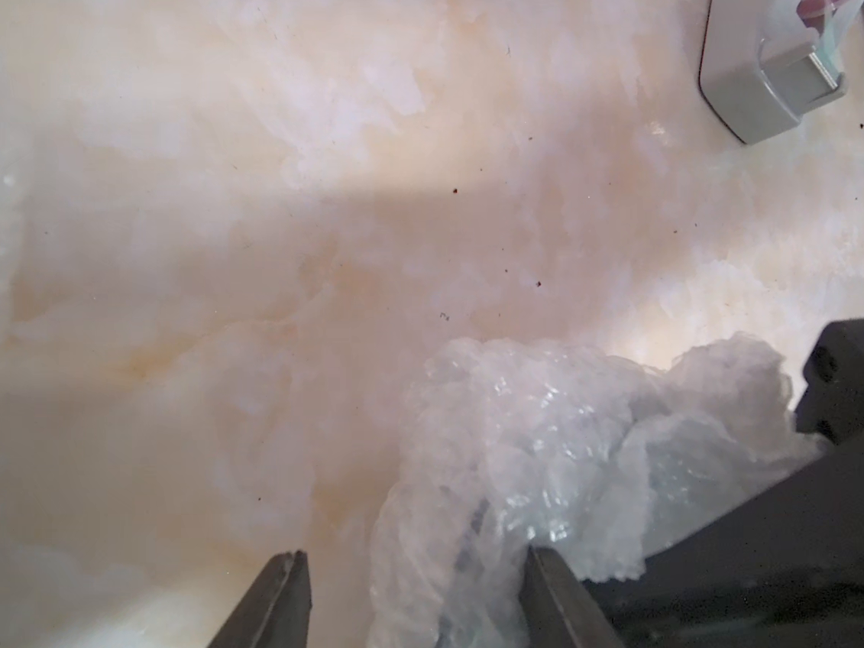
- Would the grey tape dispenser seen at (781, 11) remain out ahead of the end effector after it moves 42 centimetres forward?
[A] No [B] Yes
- A
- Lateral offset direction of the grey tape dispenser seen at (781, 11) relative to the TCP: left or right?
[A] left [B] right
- B
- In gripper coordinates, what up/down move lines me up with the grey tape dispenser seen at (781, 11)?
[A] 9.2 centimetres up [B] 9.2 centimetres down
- A
